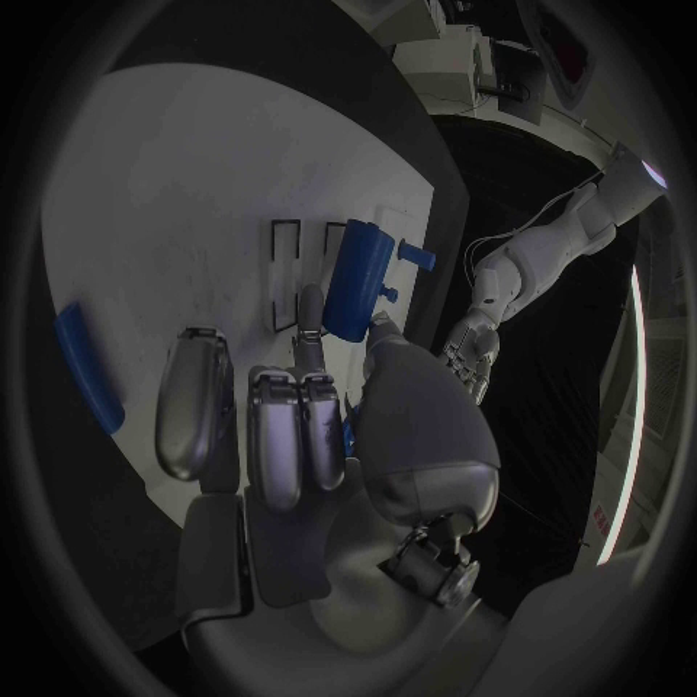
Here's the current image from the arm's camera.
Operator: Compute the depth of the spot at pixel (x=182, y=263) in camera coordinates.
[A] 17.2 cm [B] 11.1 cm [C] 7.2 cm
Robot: C
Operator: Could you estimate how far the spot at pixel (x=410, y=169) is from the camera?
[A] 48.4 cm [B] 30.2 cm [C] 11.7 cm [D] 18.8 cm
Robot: D
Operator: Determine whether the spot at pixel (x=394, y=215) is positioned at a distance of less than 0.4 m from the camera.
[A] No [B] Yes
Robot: B
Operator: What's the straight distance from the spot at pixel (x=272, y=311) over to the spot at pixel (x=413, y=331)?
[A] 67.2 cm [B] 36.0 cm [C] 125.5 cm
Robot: B
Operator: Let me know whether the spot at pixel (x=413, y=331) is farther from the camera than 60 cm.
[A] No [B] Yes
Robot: A
